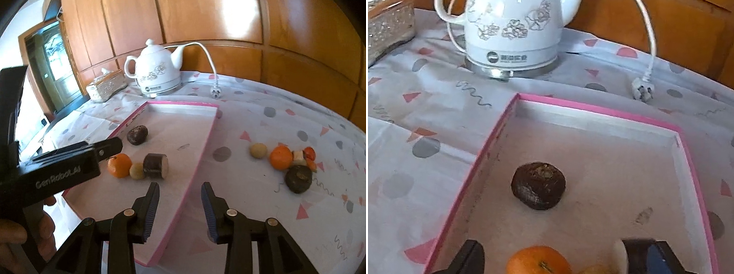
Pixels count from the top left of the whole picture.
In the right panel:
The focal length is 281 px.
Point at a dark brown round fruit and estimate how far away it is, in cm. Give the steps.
Pixel: (538, 185)
Edges: (514, 173), (561, 197)
Span in the image = √((561 − 514)² + (197 − 173)²) = 53 px
Physical span ≈ 4.1 cm
Distance from the camera = focal length × physical span / span in the image = 281 × 4.1 / 53 = 21.7 cm
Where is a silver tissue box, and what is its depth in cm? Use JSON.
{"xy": [369, 30], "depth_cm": 34.8}
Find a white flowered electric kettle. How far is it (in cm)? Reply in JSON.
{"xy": [513, 19], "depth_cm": 32.3}
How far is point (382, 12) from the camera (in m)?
0.356
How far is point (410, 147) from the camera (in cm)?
25.6
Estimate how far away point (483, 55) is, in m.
0.363
